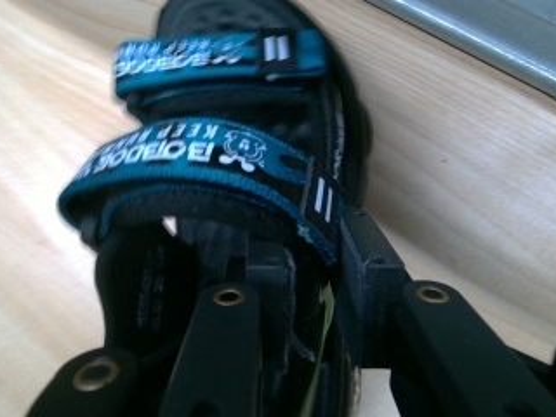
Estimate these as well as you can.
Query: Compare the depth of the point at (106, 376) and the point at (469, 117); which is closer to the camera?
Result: point at (106, 376)
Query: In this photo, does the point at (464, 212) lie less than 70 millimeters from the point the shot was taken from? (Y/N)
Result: N
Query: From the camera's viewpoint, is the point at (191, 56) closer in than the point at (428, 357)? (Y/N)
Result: N
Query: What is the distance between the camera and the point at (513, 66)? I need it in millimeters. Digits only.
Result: 156
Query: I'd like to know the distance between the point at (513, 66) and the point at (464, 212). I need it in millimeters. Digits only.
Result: 64
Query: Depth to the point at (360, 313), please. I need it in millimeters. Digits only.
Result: 72
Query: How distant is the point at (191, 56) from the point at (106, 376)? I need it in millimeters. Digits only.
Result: 78
